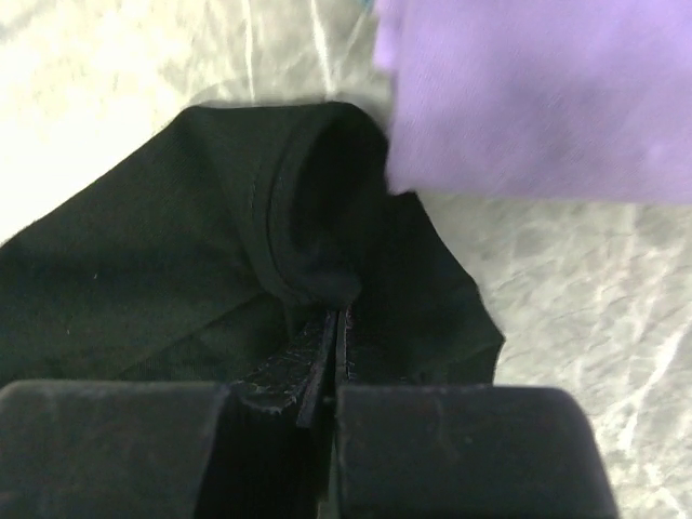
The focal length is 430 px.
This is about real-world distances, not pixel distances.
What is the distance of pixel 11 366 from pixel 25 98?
87mm

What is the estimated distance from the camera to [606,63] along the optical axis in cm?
8.2

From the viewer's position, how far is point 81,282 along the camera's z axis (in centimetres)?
13.7

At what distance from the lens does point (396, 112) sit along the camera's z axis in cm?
9.7

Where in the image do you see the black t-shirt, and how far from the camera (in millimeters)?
[152,271], 139 millimeters

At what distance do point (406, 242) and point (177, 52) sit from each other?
91 mm

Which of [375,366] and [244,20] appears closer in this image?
[375,366]

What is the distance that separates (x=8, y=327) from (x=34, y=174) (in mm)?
52

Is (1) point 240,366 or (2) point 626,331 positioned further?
(2) point 626,331

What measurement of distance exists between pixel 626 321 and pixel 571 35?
0.453 feet

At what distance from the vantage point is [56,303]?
5.39 inches

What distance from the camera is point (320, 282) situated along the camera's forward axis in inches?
5.59

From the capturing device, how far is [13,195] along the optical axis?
12.5cm

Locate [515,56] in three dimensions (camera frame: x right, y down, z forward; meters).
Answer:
(0.032, -0.040, 0.084)

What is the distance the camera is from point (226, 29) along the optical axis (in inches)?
4.68

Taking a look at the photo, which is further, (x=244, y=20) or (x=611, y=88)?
(x=244, y=20)

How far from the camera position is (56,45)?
114 mm

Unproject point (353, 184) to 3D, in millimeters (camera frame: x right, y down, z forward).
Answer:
(-1, -24, 140)
